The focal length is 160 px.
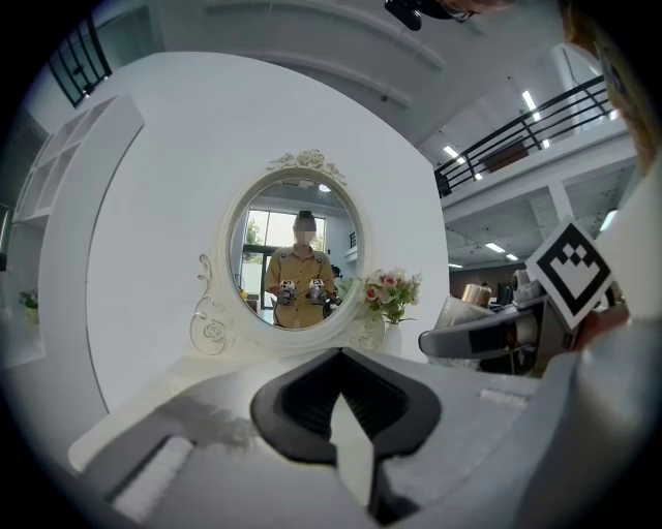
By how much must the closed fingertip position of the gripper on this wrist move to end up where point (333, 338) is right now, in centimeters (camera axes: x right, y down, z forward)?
(-0.8, 18.5, 38.1)

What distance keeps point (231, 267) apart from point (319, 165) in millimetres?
469

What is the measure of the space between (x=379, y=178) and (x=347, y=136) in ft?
0.850

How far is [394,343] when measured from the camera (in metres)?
0.470

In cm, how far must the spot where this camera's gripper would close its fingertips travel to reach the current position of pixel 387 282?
35.2

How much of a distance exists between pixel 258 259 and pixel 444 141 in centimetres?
615.2

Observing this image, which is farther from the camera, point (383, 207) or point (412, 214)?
point (412, 214)

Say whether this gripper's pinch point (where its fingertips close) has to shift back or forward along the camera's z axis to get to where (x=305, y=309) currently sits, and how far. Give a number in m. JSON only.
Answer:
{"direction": "forward", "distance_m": 0.381}

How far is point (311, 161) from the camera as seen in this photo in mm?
514

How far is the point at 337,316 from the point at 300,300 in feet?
0.441

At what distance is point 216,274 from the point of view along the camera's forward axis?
1.289 feet

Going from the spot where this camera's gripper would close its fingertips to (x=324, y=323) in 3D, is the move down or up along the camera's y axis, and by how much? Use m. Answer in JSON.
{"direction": "down", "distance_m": 0.134}

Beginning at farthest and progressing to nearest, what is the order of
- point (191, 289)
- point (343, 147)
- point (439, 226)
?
point (439, 226) → point (343, 147) → point (191, 289)

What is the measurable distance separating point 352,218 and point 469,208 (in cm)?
276.0

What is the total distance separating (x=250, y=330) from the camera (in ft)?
1.366

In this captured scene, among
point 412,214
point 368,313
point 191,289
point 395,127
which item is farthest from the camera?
point 395,127

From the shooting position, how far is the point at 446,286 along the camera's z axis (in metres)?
0.796

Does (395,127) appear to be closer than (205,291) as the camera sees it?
No

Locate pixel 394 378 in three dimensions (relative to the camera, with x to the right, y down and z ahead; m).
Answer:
(0.029, 0.053, 0.062)

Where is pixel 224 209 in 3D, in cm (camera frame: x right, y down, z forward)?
(-34.1, -18.1, 41.6)

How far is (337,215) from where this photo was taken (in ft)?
1.882

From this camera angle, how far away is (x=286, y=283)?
1.590 ft

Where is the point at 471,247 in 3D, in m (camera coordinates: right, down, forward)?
(3.867, -0.546, 3.539)

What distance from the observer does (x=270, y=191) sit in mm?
498

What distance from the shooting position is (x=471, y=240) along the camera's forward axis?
3.465 meters

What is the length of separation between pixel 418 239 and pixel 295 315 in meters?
0.663

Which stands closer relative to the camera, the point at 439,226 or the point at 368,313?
the point at 368,313
